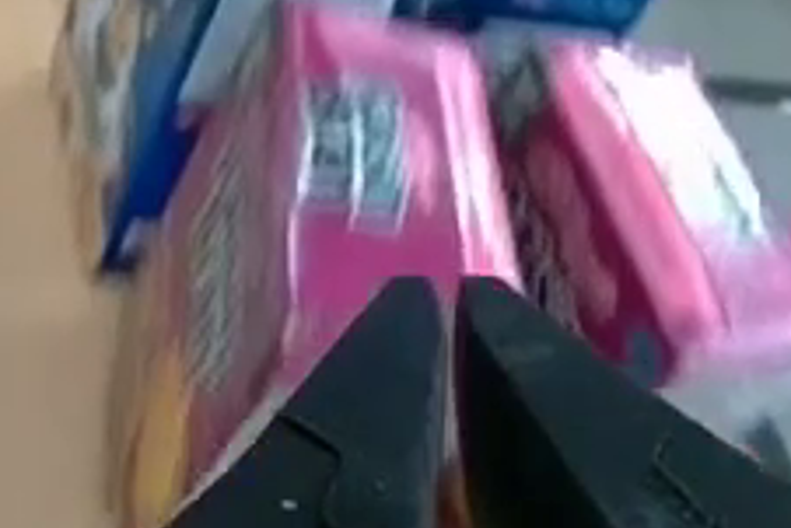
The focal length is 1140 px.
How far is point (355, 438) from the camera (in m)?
0.07
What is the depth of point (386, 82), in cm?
19.6
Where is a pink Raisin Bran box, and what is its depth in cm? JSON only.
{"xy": [666, 270], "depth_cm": 19.5}
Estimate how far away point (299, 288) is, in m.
0.17
